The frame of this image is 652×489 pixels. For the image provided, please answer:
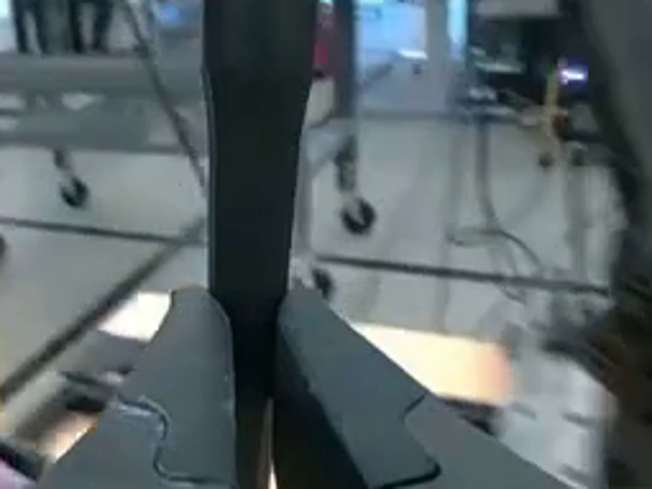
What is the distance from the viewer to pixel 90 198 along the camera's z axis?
3264 millimetres

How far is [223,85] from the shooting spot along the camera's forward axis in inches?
3.41

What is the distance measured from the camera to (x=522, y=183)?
3253mm

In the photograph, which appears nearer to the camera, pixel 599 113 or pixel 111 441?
pixel 111 441

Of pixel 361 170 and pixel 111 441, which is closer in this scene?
pixel 111 441

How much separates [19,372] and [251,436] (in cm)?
220.7

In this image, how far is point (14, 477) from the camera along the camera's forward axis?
19.0cm

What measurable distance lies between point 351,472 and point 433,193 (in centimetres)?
315.6

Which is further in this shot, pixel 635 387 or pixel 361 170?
pixel 361 170

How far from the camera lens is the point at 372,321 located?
2.33 meters

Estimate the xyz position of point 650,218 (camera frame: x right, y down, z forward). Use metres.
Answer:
(0.157, -0.014, 0.440)

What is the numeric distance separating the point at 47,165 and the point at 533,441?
11.303 feet

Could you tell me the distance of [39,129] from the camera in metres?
2.73

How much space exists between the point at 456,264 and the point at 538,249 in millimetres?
276

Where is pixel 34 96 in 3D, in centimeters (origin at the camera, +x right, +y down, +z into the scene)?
(-94.2, -47.8, 254.8)

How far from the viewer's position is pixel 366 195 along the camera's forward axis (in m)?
3.17

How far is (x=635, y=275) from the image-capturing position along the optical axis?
443mm
